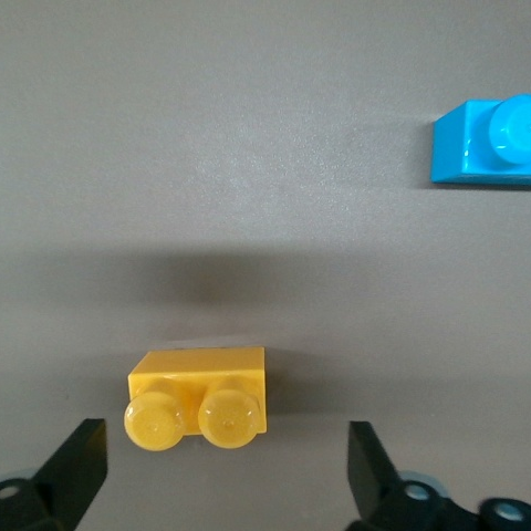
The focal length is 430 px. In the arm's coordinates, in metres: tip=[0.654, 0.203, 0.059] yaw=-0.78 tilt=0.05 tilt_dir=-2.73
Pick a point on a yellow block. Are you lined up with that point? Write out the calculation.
Yellow block: pixel (197, 382)
Where the gripper would land: (232, 410)
Gap right in the picture ≈ -0.016 m
Gap up in the picture ≈ 0.006 m
Picture right, in the arm's axes = (cos(yaw), sin(yaw)) = (cos(-0.78), sin(-0.78)) = (0.711, -0.703)
Picture up, in the arm's axes = (-sin(yaw), cos(yaw)) = (0.703, 0.711)
Move = gap right · picture right + gap up · picture up = -0.016 · (0.711, -0.703) + 0.006 · (0.703, 0.711) = (-0.007, 0.016) m
New position = tip + move = (0.654, 0.203) + (-0.007, 0.016) = (0.647, 0.219) m
Distance to move = √((-0.007)² + 0.016²) = 0.017 m
Lined up (within 0.02 m)? 0.017 < 0.02, so yes
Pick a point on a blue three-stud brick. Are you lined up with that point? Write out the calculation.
Blue three-stud brick: pixel (518, 137)
Where the gripper would land: (232, 410)
Gap right in the picture ≈ 0.114 m
Gap up in the picture ≈ 0.110 m
Picture right, in the arm's axes = (cos(yaw), sin(yaw)) = (cos(-0.78), sin(-0.78)) = (0.711, -0.703)
Picture up, in the arm's axes = (-sin(yaw), cos(yaw)) = (0.703, 0.711)
Move = gap right · picture right + gap up · picture up = 0.114 · (0.711, -0.703) + 0.110 · (0.703, 0.711) = (0.158, -0.002) m
New position = tip + move = (0.654, 0.203) + (0.158, -0.002) = (0.812, 0.201) m
Distance to move = √(0.158² + (-0.002)²) = 0.158 m
Lined up (within 0.02 m)? 0.158 ≥ 0.02, so no
